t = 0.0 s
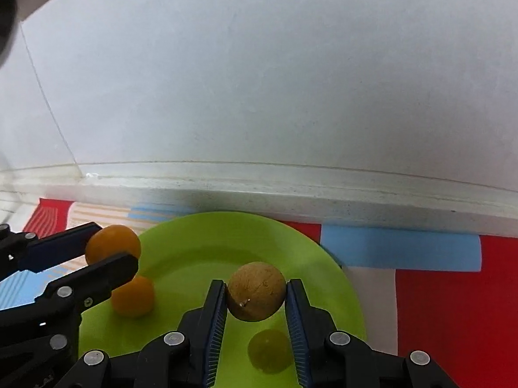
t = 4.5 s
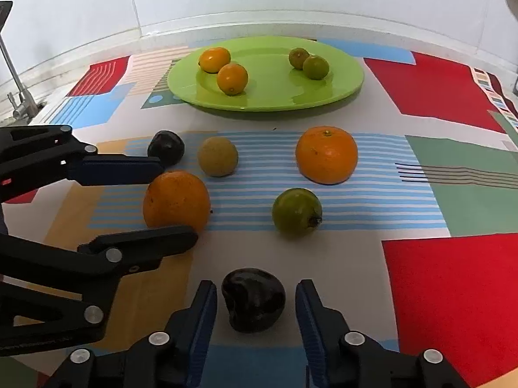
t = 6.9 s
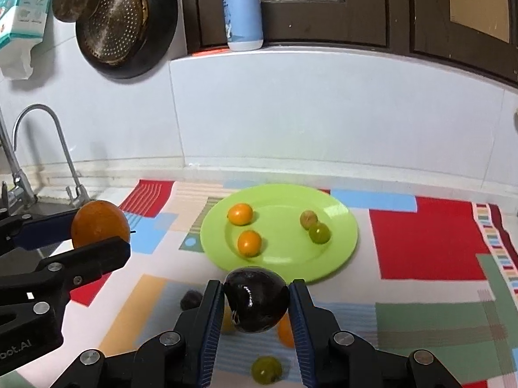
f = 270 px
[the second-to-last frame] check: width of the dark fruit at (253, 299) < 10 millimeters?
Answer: No
